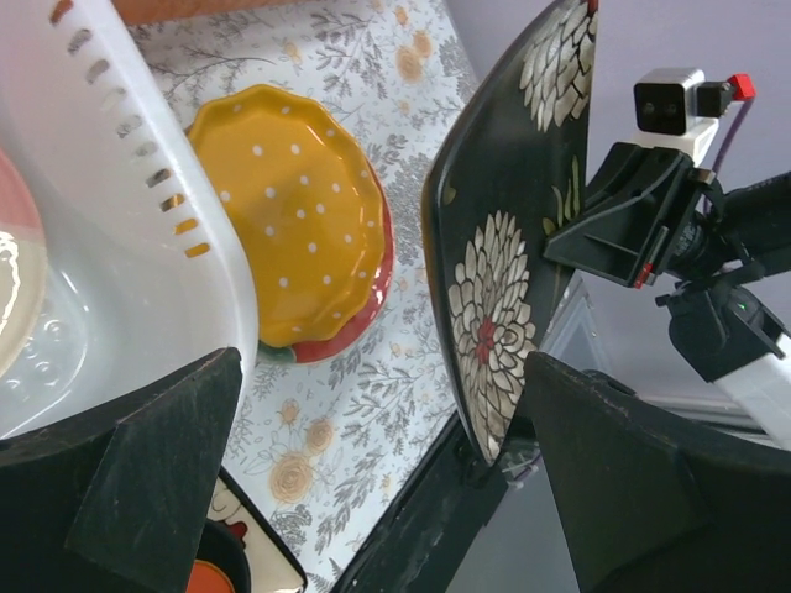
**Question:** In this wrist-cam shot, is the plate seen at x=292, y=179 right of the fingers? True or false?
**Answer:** False.

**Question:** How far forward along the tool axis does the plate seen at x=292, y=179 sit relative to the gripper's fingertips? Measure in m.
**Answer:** 0.239

